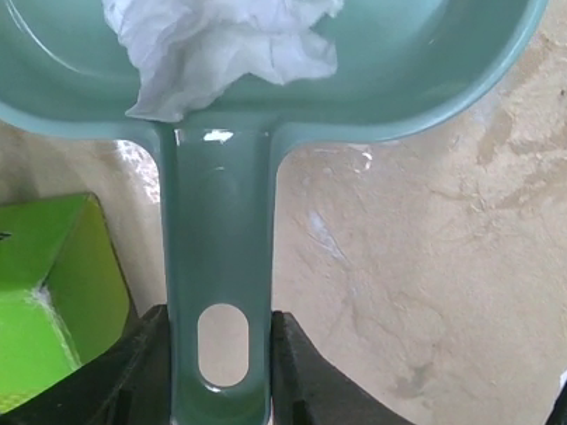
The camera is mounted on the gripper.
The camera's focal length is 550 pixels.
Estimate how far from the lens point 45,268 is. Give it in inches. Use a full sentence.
Point 45,268 appears at a camera distance of 5.8 inches.
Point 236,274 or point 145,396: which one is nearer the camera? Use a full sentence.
Of point 236,274 and point 145,396, the camera is closer to point 145,396.
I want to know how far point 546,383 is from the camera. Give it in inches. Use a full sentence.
From where the picture was taken, point 546,383 is about 9.8 inches away.
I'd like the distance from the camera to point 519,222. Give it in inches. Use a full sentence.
Point 519,222 is at a depth of 7.9 inches.
